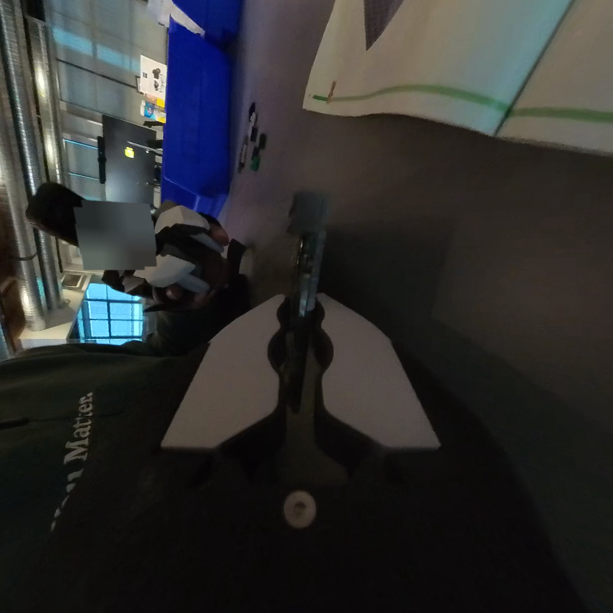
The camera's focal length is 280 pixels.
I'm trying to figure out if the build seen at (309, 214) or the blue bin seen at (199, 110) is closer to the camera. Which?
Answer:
the build
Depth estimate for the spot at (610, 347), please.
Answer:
3.0 inches
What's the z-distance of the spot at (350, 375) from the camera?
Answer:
3.2 inches
